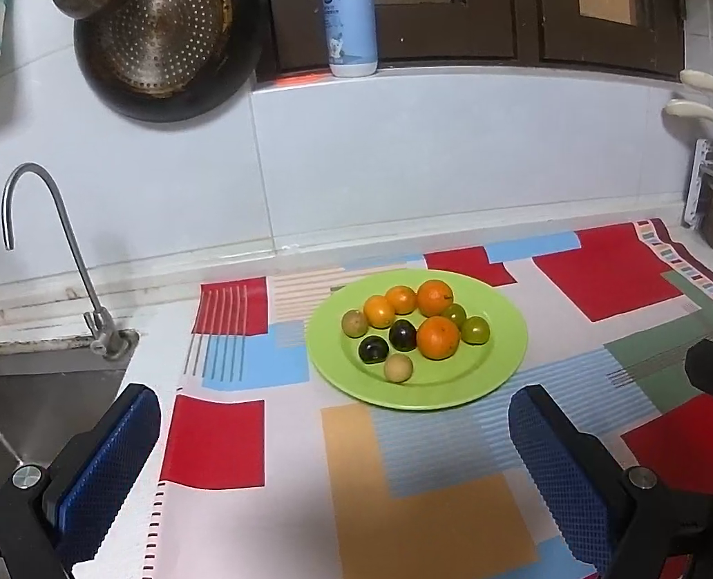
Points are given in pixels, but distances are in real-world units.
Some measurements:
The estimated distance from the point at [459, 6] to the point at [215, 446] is 583 millimetres.
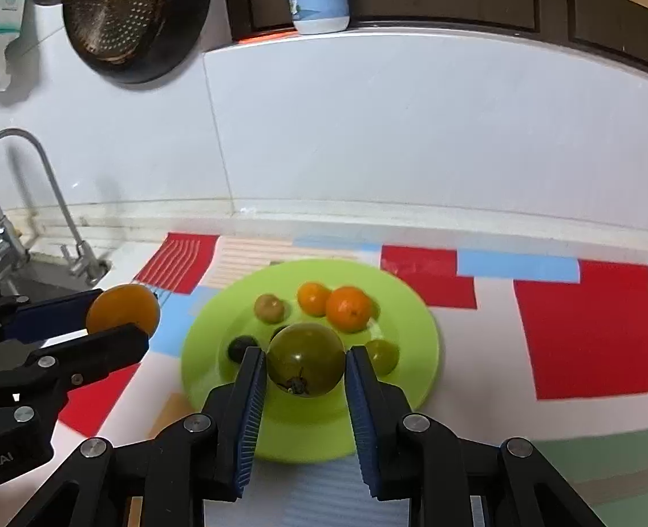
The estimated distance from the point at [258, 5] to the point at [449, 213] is 327 millimetres.
